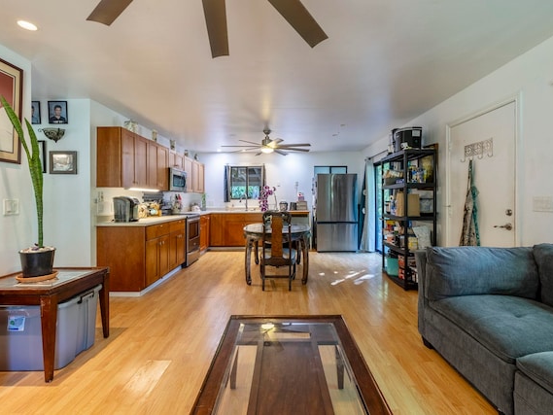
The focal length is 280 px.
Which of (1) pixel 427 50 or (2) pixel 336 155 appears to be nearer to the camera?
(1) pixel 427 50

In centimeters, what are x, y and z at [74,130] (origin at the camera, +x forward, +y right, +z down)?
(329, -239, -91)

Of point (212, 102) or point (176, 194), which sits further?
point (176, 194)

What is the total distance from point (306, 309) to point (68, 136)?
340cm

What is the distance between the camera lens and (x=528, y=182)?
2.36m

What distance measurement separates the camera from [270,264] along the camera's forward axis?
11.9 feet

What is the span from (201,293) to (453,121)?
3.71m

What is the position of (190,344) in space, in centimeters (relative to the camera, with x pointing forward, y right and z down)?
(224, -69, 111)

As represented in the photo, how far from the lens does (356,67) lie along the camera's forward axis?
2.53 meters

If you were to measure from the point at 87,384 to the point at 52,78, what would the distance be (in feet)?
9.09

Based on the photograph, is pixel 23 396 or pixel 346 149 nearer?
pixel 23 396

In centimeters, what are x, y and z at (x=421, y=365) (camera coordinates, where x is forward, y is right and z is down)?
(193, 101, 111)

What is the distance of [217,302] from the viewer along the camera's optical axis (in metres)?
3.16

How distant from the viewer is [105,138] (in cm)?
341

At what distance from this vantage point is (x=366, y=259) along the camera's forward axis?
551 centimetres

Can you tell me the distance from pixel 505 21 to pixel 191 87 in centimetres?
274

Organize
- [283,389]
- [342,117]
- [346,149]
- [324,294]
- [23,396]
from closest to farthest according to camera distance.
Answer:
[283,389], [23,396], [324,294], [342,117], [346,149]

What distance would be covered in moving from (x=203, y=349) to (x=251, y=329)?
0.67 m

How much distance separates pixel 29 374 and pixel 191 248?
3.19 metres

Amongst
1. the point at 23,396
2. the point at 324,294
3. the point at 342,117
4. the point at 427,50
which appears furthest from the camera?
the point at 342,117

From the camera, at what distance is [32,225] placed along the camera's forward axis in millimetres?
2497

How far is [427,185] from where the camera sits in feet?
11.8

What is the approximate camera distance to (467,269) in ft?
6.52
